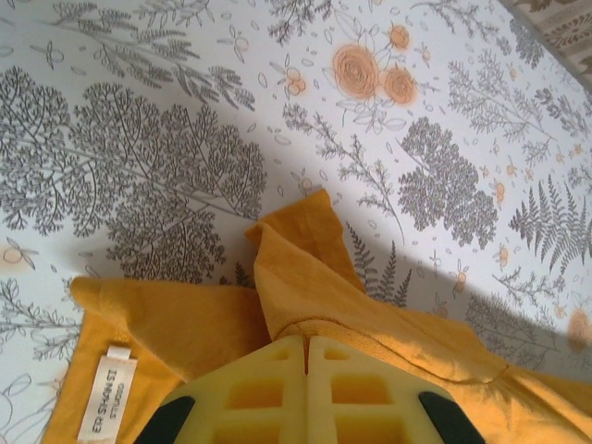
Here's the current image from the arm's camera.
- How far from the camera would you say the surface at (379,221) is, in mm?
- 262 mm
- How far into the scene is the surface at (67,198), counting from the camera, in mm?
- 173 mm
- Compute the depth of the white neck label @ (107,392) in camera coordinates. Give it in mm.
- 174 mm
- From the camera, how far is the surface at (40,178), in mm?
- 168 mm
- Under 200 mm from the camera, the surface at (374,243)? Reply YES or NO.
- NO
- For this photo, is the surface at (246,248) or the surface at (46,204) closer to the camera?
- the surface at (46,204)
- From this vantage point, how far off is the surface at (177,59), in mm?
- 200 mm
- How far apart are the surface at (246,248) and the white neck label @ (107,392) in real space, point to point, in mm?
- 100 mm
